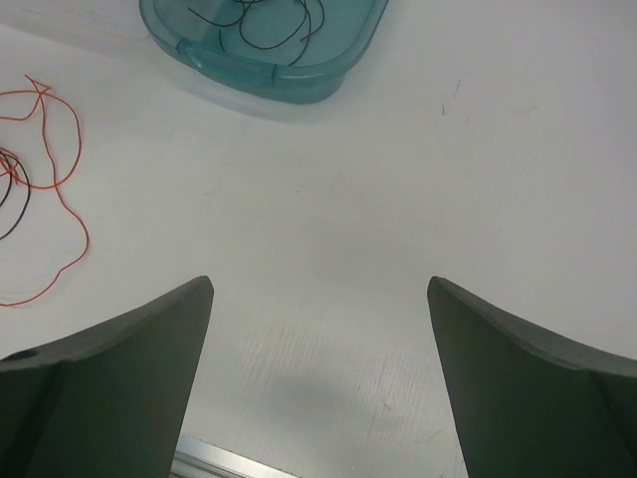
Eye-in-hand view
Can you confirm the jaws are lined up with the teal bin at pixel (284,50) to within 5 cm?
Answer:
No.
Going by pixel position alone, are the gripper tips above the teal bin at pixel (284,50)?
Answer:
No.
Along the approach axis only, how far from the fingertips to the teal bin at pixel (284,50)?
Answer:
409 mm or so.
